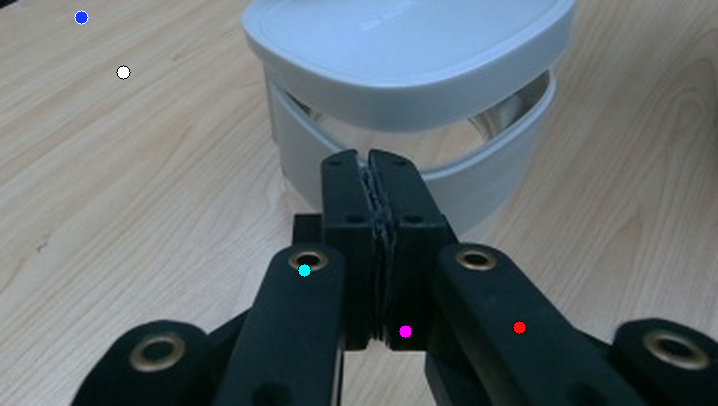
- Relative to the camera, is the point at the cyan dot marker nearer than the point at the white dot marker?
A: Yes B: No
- A
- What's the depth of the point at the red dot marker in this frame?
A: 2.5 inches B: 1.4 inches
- A
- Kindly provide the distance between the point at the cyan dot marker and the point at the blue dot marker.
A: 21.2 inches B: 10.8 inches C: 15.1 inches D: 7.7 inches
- C
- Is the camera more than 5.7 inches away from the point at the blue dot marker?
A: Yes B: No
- A
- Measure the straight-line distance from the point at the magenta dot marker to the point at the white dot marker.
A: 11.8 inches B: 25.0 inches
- A
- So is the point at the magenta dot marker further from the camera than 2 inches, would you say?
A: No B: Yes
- B
